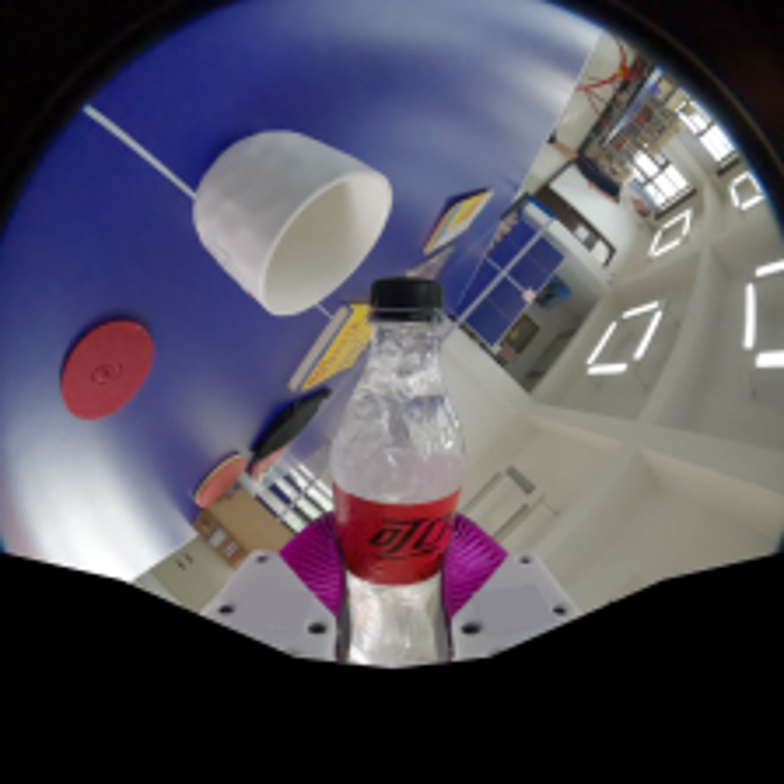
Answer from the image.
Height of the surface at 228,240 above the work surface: 5.3 cm.
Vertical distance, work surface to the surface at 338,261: 8.1 cm.
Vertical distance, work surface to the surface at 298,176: 5.7 cm.
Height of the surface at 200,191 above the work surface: 0.0 cm.
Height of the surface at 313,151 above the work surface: 4.7 cm.
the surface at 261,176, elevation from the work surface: 3.8 cm.
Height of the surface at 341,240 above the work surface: 7.4 cm.
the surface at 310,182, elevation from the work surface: 6.5 cm.
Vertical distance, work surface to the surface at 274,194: 5.6 cm.
